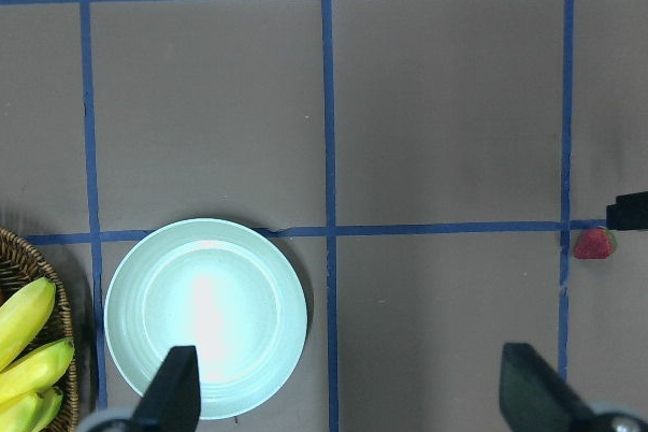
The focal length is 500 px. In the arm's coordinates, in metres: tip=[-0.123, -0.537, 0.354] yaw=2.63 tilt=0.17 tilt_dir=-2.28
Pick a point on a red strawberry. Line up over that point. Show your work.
Red strawberry: pixel (596, 242)
Going straight down, the gripper lands at: (321, 258)
Offset right in the picture: about 0.267 m
Offset up in the picture: about 0.015 m
Picture right, in the arm's axes = (cos(yaw), sin(yaw)) = (cos(2.63), sin(2.63)) = (-0.872, 0.490)
Picture up, in the arm's axes = (-sin(yaw), cos(yaw)) = (-0.490, -0.872)
Move = offset right * picture right + offset up * picture up = 0.267 * (-0.872, 0.490) + 0.015 * (-0.490, -0.872) = (-0.240, 0.118) m
Target = tip + move = (-0.123, -0.537) + (-0.240, 0.118) = (-0.363, -0.419) m
Length of the move = sqrt((-0.240)^2 + 0.118^2) = 0.267 m
Already lined up (within 0.02 m)? 0.267 >= 0.02, so no
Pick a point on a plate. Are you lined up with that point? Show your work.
Plate: pixel (204, 284)
Going straight down, the gripper lands at: (321, 258)
Offset right in the picture: about -0.118 m
Offset up in the picture: about -0.024 m
Picture right, in the arm's axes = (cos(yaw), sin(yaw)) = (cos(2.63), sin(2.63)) = (-0.872, 0.490)
Picture up, in the arm's axes = (-sin(yaw), cos(yaw)) = (-0.490, -0.872)
Move = offset right * picture right + offset up * picture up = -0.118 * (-0.872, 0.490) + (-0.024) * (-0.490, -0.872) = (0.115, -0.037) m
Target = tip + move = (-0.123, -0.537) + (0.115, -0.037) = (-0.008, -0.574) m
Length of the move = sqrt(0.115^2 + (-0.037)^2) = 0.121 m
Lined up (within 0.02 m)? 0.121 >= 0.02, so no
